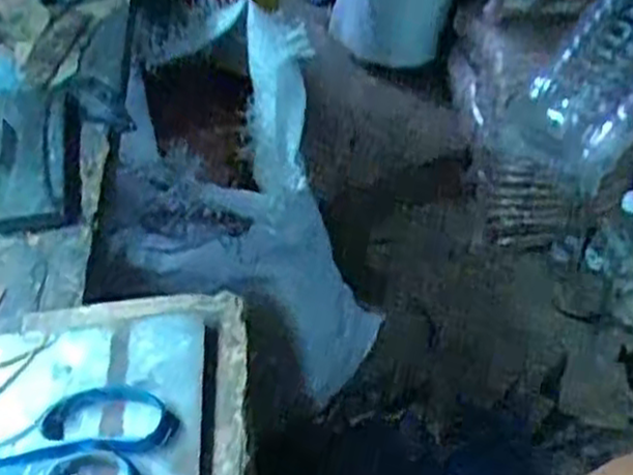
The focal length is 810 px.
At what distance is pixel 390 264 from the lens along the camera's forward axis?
164.8cm

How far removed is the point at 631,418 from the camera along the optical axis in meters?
1.424

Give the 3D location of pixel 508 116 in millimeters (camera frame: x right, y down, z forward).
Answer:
(368, -233, 1573)

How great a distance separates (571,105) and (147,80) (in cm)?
85.5

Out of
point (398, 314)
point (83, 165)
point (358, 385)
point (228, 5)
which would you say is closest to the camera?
point (83, 165)

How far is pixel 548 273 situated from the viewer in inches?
61.89

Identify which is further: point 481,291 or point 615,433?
point 481,291

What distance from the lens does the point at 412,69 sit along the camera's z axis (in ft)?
6.633

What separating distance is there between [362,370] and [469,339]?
24.1cm

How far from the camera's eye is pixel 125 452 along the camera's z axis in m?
0.390

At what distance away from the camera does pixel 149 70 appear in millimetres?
964

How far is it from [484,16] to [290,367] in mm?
990

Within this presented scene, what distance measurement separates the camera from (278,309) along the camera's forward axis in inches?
46.20

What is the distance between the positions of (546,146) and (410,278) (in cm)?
36.2

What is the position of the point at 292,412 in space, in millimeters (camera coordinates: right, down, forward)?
(-38, 283, 1310)

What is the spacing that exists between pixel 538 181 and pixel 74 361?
1.275 meters

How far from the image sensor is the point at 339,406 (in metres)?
1.355

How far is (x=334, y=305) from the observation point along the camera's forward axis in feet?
4.004

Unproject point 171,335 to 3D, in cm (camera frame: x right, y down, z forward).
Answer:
(-7.9, 5.4, 44.2)

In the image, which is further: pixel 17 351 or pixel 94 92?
pixel 94 92

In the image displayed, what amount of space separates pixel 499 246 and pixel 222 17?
84.0 centimetres

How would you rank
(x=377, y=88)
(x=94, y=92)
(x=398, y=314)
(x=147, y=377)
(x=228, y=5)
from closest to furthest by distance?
(x=147, y=377)
(x=94, y=92)
(x=228, y=5)
(x=398, y=314)
(x=377, y=88)

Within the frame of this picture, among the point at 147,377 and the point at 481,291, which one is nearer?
the point at 147,377
